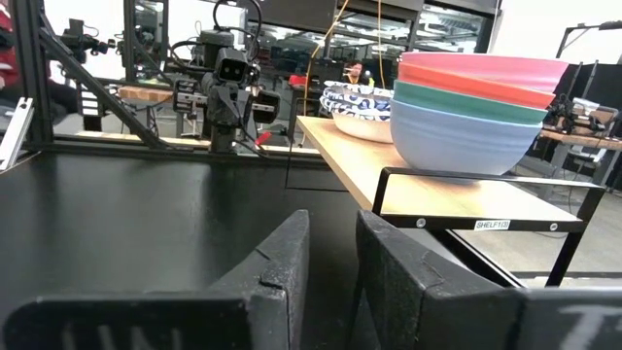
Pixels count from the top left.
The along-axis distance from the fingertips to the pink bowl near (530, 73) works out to 178 millimetres.
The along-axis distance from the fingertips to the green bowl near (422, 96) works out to 194 millimetres.
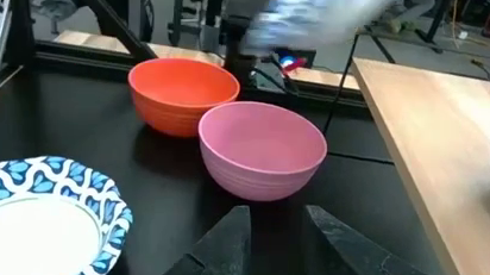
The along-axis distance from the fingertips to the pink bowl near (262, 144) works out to 396 millimetres.
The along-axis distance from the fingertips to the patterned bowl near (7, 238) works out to 208 millimetres.
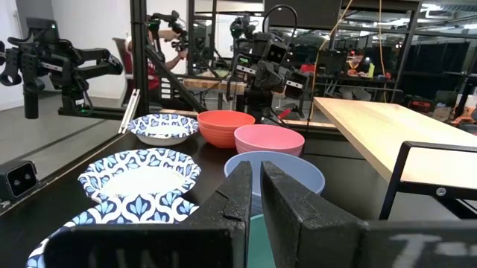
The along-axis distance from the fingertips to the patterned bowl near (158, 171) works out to 309 millimetres.
